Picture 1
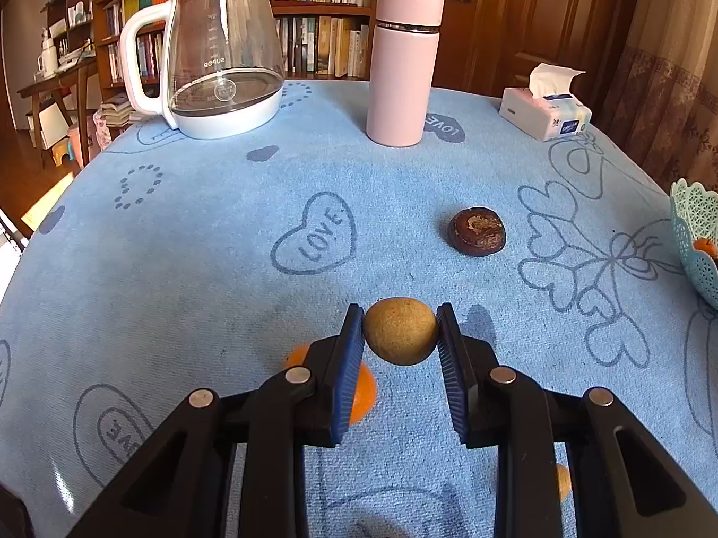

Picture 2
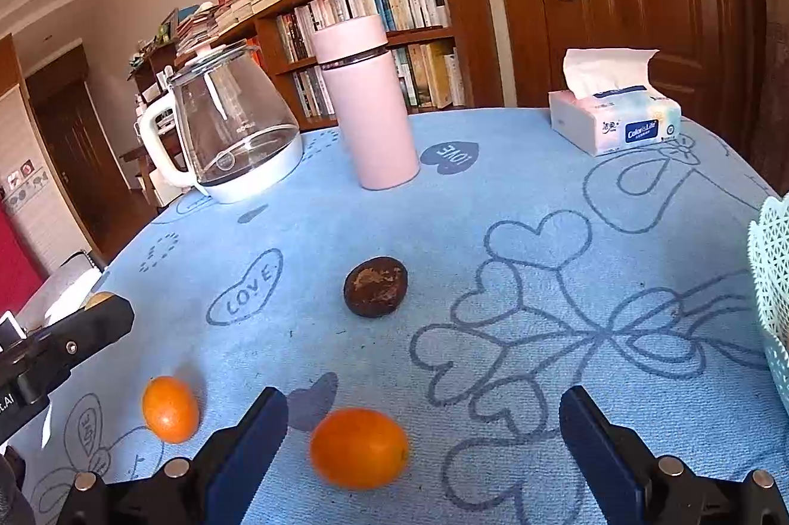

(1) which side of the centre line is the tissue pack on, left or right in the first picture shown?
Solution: Right
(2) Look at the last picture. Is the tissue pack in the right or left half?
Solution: Right
